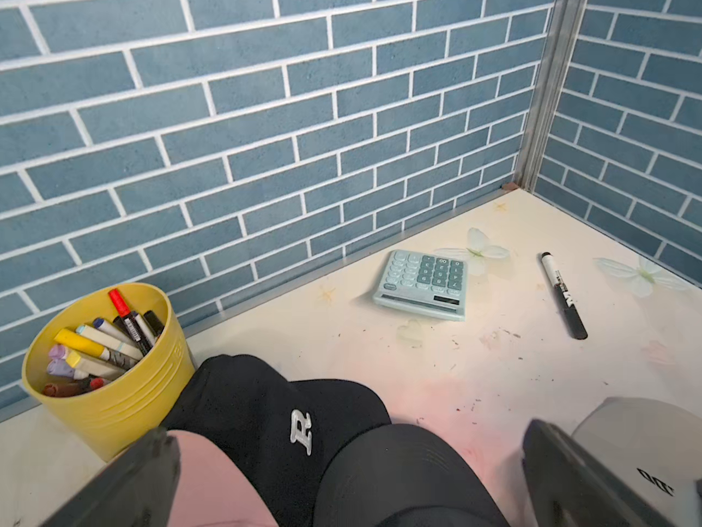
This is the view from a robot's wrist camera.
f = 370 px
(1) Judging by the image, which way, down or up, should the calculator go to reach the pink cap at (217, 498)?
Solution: down
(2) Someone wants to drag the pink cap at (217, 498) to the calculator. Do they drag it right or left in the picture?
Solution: right
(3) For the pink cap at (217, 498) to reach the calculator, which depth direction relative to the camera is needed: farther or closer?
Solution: farther
